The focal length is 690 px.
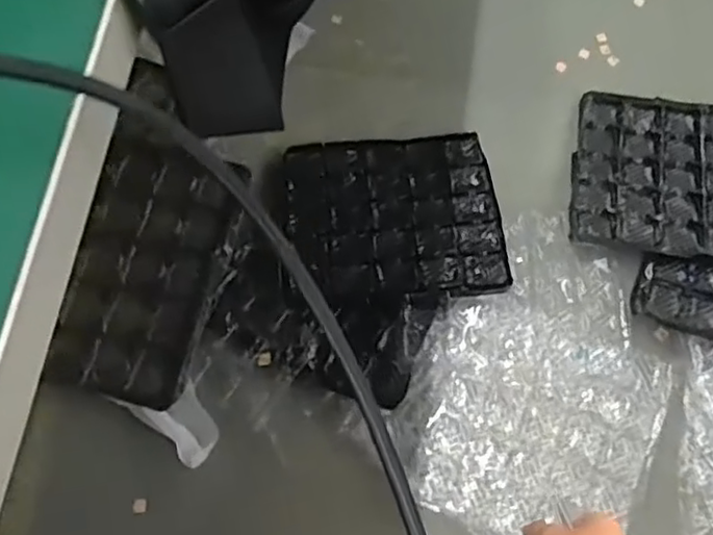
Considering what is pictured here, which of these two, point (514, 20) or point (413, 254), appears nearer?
point (413, 254)

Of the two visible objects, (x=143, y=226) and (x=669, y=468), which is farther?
(x=143, y=226)

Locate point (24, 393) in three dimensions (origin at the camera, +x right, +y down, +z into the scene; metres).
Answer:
(-0.087, 0.033, 0.187)

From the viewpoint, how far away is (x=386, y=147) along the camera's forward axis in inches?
39.36

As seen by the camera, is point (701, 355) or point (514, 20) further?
point (514, 20)

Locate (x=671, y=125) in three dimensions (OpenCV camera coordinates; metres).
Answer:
(0.462, -0.208, 0.982)

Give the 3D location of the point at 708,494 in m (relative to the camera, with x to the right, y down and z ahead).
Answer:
(0.413, 0.267, 0.780)

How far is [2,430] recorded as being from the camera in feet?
0.573

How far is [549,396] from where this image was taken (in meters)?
0.838

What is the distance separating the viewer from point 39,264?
0.595 ft

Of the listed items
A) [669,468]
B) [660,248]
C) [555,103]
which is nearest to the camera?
[669,468]

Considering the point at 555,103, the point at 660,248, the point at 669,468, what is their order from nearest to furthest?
the point at 669,468 → the point at 660,248 → the point at 555,103

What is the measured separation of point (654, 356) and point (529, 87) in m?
0.444

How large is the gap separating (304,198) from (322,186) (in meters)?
0.032

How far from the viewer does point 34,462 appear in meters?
0.898

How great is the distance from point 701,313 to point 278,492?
0.570 meters

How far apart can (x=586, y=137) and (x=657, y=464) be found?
0.464 m

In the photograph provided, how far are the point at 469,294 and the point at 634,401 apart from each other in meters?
0.240

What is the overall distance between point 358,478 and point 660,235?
19.94 inches

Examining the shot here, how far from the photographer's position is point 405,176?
3.162 ft

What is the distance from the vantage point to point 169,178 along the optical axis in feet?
3.188

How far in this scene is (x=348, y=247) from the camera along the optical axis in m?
0.897

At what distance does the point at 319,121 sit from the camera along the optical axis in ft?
3.279
